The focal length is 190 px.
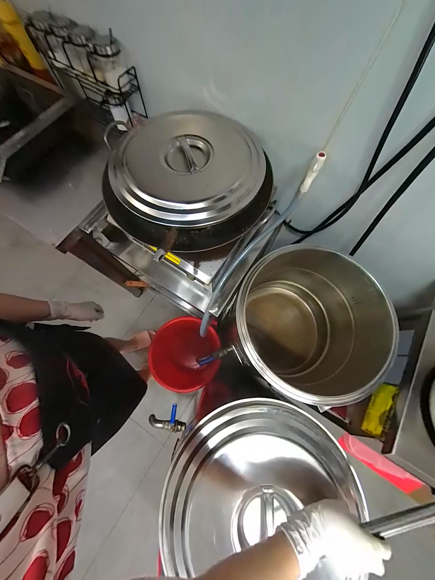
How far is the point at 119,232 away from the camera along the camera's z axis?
3.098 feet

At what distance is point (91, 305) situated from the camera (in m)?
0.583

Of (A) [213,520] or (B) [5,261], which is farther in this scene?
(B) [5,261]

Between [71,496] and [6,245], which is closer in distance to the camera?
[71,496]

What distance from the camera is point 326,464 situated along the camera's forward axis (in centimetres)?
41.4

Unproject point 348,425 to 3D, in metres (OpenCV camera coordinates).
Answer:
(0.416, 0.430, 0.607)

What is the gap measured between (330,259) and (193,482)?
2.205 ft

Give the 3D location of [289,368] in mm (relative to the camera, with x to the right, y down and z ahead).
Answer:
(310, 338, 831)

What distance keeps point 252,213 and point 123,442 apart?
1351mm

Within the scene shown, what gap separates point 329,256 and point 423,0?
444mm

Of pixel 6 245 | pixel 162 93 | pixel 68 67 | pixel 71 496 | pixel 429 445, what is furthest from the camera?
pixel 6 245

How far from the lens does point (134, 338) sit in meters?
1.230

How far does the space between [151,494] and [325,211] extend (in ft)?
5.479

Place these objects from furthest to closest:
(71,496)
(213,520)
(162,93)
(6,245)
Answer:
(6,245), (162,93), (213,520), (71,496)

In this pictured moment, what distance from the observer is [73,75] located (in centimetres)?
68.9

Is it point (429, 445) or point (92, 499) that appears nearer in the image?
point (429, 445)

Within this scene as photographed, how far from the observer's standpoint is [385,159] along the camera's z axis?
45.4 centimetres

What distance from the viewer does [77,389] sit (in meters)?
0.300

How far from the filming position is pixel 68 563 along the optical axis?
0.173 m

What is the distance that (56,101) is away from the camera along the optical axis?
752 millimetres

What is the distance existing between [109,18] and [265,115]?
1.493 ft

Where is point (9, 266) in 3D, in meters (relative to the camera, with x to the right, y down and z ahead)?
(-1.602, -0.179, 1.480)

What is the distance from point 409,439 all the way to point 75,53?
1.464m
